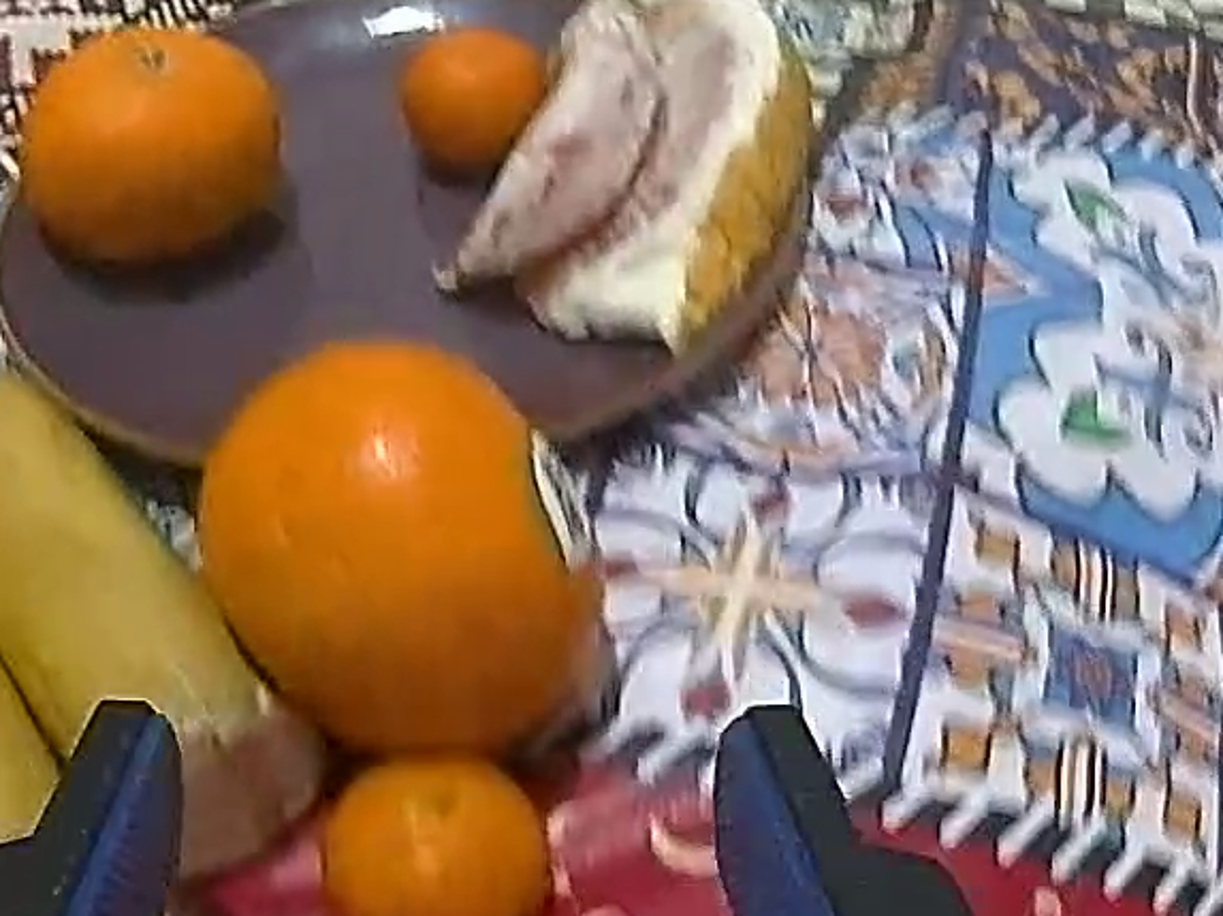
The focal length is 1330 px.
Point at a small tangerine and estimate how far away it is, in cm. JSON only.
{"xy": [479, 95], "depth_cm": 32.2}
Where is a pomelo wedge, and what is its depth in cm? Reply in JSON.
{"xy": [647, 206], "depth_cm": 28.3}
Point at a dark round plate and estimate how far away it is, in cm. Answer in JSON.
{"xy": [327, 270], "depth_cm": 31.6}
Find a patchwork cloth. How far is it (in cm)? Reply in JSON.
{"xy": [1181, 374], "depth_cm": 26.2}
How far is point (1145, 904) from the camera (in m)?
0.185
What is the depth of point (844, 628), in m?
0.221
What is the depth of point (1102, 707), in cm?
20.8
